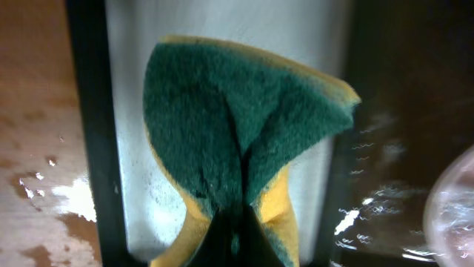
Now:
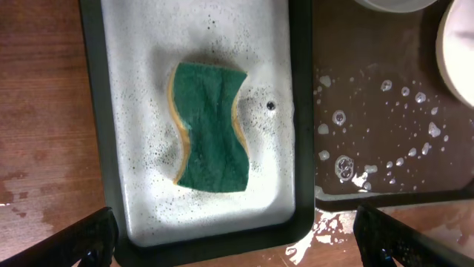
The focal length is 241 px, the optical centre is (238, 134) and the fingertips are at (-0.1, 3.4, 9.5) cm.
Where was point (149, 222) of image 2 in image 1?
[149, 243]
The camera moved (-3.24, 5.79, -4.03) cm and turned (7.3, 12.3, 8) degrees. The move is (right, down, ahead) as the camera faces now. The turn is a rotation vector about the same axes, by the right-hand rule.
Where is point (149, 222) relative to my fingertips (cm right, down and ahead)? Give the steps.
Same point in image 1: (149, 243)
Lens distortion: small
Corrected for the turn = (149, 243) rotated by (-7.3, -12.3, -8) degrees = (96, 315)
Parallax in y = 315 − 222 = 93 px
Pixels from centre = 315 − 134 = 181 px
Depth = (focal length × move down − pixels from centre × move ahead) ÷ parallax = (241 × 5.79 − 181 × (-4.03)) ÷ 93 = (1395.39 − (-729.43)) ÷ 93 = 2124.82 ÷ 93 = 22.8 cm
Right of the camera = (x − centre x) × depth ÷ focal length = (149 − 238) × 22.8 ÷ 241 = -8.4 cm
Down from the camera = (y − centre y) × depth ÷ focal length = (222 − 134) × 22.8 ÷ 241 = 8.3 cm
Offset = (right, down, depth) − fingertips = (-8.4, 8.3, 22.8) − (-0.1, 3.4, 9.5) = (-8.3, 4.9, 13.3) cm
Between the fingers? no
